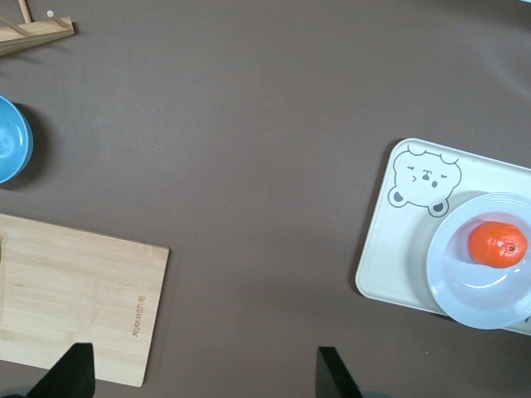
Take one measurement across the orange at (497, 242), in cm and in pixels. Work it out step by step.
True size ≈ 7.1 cm
Edge pixels: (497, 221), (497, 267)
Size in the image = 267 − 221 = 46 px
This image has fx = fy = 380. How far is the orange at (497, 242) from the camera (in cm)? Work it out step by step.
Depth = focal length × true size / size in the image = 380 × 7.1 / 46 = 58.7 cm
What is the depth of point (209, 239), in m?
0.61
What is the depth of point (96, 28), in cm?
57.2
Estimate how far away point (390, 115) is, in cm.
59.8
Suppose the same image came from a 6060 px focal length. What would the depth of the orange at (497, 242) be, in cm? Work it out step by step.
Depth = focal length × true size / size in the image = 6060 × 7.1 / 46 = 935.3 cm
